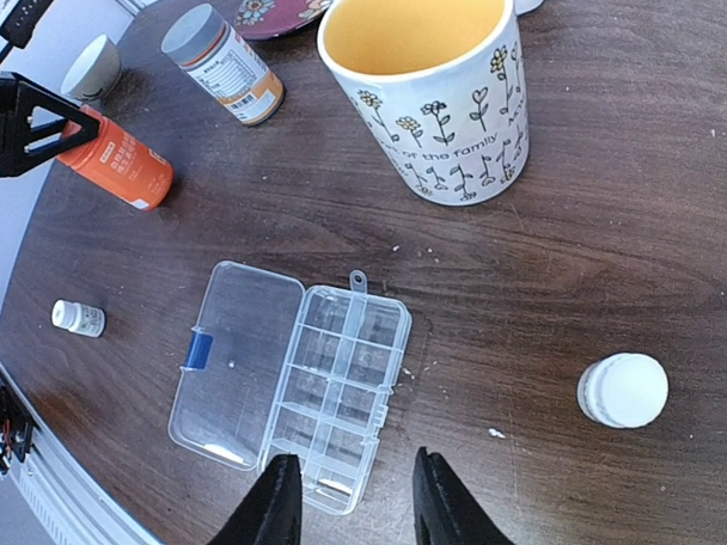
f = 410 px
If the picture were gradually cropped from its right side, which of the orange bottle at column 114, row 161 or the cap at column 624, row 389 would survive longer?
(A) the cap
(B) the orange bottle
(B) the orange bottle
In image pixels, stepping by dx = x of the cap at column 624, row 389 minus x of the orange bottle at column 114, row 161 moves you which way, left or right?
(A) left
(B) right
(B) right
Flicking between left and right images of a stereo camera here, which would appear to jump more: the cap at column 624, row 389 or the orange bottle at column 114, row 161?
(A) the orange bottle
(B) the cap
(B) the cap
